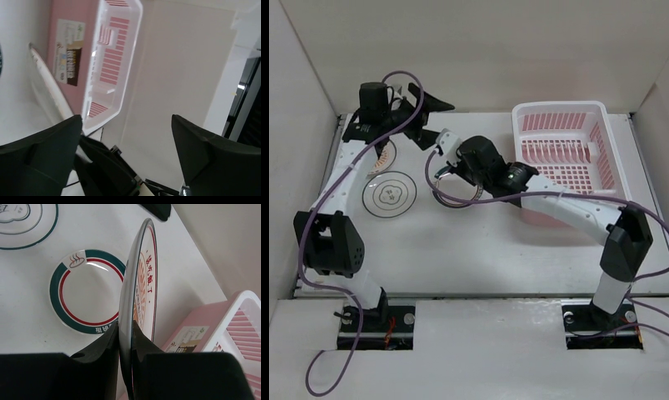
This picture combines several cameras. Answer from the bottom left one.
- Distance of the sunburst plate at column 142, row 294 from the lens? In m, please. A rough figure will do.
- 0.21 m.
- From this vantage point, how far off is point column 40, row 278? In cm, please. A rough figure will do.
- 30 cm.
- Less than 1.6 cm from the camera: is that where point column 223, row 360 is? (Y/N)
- N.
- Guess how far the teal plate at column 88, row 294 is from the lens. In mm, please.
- 339 mm.
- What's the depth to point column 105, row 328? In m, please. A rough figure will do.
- 0.34 m.
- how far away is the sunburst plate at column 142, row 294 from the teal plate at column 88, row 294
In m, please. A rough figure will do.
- 0.17 m.
